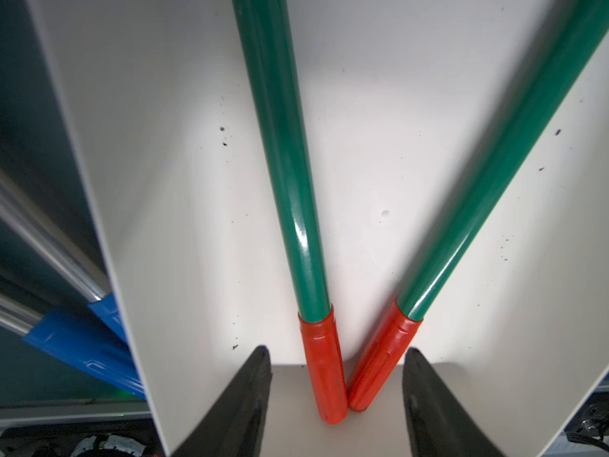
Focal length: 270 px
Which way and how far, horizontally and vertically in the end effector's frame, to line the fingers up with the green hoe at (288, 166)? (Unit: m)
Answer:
Left by 0.02 m, up by 0.05 m.
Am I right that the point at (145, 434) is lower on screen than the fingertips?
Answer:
Yes.
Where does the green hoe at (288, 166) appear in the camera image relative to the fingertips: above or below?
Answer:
Above.
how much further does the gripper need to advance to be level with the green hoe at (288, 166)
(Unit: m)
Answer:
Approximately 0.06 m.
